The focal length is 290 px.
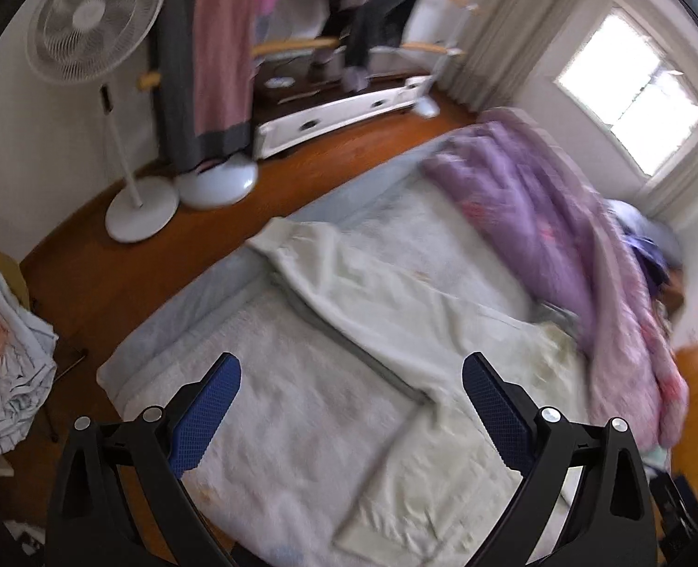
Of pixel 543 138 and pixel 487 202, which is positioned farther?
pixel 543 138

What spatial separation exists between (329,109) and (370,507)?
145.4 cm

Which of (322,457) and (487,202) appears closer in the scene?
(322,457)

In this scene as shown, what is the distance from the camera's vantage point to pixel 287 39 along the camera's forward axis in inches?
29.35

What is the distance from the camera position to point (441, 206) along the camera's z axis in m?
0.689

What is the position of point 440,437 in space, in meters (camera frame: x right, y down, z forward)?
(0.165, 0.282, 0.444)

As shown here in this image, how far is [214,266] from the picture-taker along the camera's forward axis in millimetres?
469

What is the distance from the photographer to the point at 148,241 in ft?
3.118

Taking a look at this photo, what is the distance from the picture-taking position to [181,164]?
0.849 meters

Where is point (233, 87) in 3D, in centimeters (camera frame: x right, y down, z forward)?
(-38.7, -63.9, 71.3)

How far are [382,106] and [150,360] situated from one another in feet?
5.834

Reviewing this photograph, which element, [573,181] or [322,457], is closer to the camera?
[322,457]

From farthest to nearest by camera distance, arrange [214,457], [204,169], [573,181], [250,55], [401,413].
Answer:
[204,169] → [573,181] → [250,55] → [401,413] → [214,457]

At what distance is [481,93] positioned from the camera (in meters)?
2.113

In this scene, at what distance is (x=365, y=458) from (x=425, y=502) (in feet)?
0.501

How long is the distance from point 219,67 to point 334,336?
837 mm

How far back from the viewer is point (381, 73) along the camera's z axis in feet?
4.180

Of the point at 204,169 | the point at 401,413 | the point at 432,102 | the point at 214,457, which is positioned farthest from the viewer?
the point at 432,102

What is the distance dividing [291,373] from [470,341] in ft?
1.190

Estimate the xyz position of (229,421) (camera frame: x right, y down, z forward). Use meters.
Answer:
(-0.182, 0.211, 0.370)

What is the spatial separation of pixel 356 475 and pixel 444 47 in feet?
7.811

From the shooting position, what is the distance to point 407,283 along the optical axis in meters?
0.553

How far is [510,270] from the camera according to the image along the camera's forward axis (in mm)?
683
